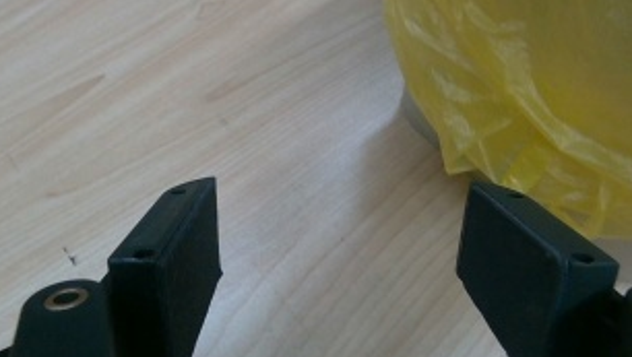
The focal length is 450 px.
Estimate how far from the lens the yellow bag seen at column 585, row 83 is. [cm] 11.8 centimeters.
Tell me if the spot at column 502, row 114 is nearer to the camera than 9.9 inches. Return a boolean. True
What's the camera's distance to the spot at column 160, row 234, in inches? 3.1 inches.
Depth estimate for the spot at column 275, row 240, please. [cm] 19.6 centimeters.
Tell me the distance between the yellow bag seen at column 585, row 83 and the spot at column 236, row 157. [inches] 5.8 inches.
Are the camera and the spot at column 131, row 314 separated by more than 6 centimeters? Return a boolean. True
